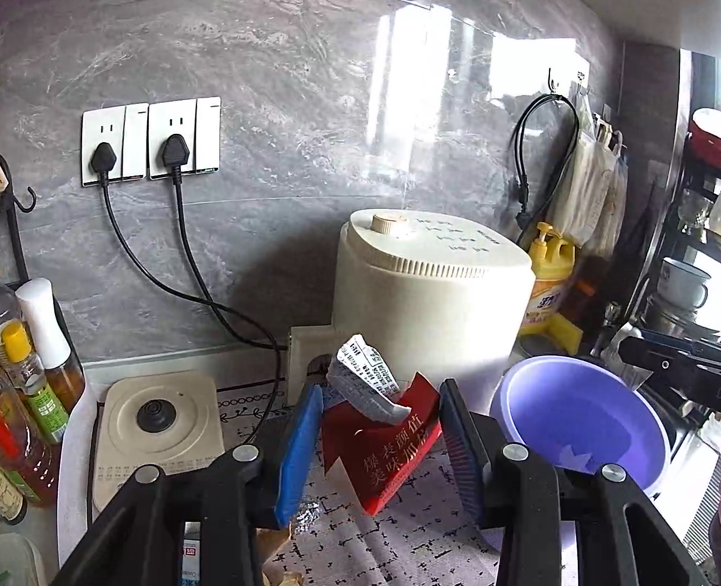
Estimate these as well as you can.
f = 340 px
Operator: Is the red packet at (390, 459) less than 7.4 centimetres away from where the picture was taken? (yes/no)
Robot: no
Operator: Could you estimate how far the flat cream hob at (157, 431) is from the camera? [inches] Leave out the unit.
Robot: 13.3
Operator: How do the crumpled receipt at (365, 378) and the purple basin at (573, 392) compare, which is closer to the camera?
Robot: crumpled receipt
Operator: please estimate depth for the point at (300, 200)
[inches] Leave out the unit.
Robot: 16.7
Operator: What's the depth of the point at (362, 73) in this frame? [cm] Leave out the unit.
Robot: 37.4
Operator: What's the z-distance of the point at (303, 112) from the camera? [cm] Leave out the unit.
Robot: 37.2
